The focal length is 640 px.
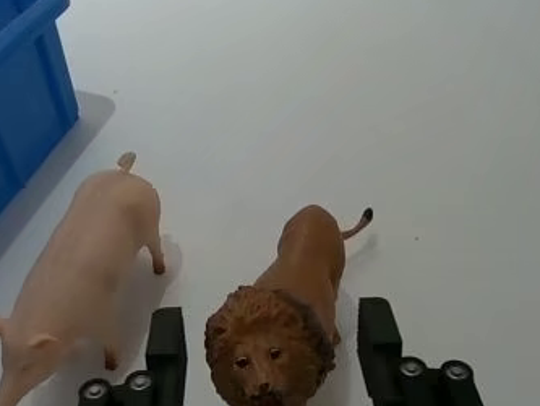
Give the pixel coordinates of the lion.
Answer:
(305, 250)

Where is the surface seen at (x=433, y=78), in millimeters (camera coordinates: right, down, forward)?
(90, -68, 349)

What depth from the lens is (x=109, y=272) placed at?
21.6 cm

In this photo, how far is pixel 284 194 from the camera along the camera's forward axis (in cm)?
29.3

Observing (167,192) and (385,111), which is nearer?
(167,192)

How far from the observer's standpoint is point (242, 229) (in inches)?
10.95

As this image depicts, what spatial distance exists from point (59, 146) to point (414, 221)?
17.9 cm

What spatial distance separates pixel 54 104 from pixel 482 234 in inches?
8.22

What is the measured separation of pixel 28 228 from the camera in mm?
282

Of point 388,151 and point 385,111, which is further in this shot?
point 385,111

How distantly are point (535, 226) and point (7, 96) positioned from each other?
233 millimetres

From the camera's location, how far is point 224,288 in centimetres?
25.6

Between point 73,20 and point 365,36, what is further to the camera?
point 73,20

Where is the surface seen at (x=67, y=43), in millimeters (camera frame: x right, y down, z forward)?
(-128, -101, 394)

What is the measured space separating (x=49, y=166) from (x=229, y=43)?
0.451ft

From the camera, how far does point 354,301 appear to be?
24.9 centimetres

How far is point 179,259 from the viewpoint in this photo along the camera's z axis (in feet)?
0.880

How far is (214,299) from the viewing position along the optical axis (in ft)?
0.829
